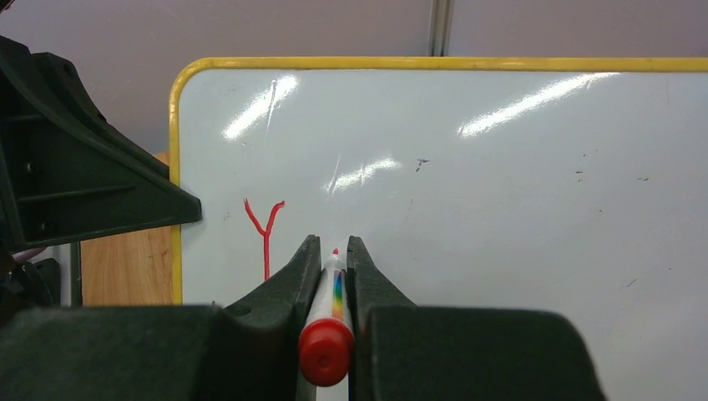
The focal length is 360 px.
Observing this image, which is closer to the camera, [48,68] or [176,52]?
[48,68]

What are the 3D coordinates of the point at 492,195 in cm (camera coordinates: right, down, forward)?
(6.8, -0.2, 17.1)

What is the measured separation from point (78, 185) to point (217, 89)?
0.279 feet

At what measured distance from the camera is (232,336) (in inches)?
1.67

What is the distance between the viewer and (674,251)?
162 mm

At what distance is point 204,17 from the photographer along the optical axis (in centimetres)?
53.3

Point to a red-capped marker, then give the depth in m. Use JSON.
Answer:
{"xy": [328, 338], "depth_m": 0.068}

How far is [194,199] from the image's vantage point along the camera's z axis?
194 millimetres

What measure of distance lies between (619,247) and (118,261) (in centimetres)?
46.6

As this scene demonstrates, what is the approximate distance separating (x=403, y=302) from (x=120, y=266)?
0.43 meters

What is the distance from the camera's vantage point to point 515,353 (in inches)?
1.28

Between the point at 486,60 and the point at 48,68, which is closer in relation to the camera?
the point at 486,60

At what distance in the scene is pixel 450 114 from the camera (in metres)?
0.17

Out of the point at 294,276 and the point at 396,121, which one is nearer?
the point at 294,276

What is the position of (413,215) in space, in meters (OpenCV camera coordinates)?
(0.031, 0.009, 0.179)

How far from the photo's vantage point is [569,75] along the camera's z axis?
0.16 m

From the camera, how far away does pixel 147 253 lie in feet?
1.37

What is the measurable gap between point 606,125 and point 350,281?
0.466 ft
